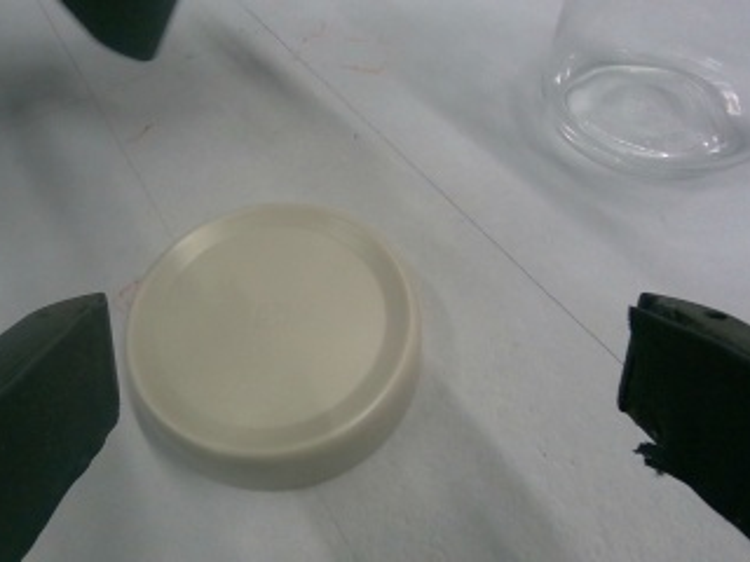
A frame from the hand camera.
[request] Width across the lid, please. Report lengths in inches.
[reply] 3.1 inches
